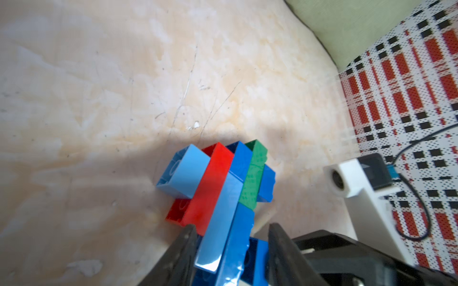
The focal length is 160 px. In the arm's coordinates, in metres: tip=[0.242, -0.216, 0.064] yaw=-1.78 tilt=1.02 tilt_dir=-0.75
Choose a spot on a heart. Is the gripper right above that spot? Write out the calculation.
Heart: at (223, 188)
Where the gripper would land: (210, 228)
Offset right in the image ≈ 0.011 m
Offset up in the image ≈ 0.027 m
Image right, in the arm's axes = (cos(yaw), sin(yaw)) = (cos(-1.78), sin(-1.78)) = (-0.208, -0.978)
Image up, in the arm's axes = (-sin(yaw), cos(yaw)) = (0.978, -0.208)
Move = offset right × image right + offset up × image up = 0.011 × (-0.208, -0.978) + 0.027 × (0.978, -0.208) = (0.024, -0.016) m
Target = tip + move = (0.242, -0.216) + (0.024, -0.016) = (0.266, -0.232) m
Length of the move = √(0.024² + (-0.016)²) = 0.029 m
Lined up (within 0.02 m)? 0.029 ≥ 0.02, so no
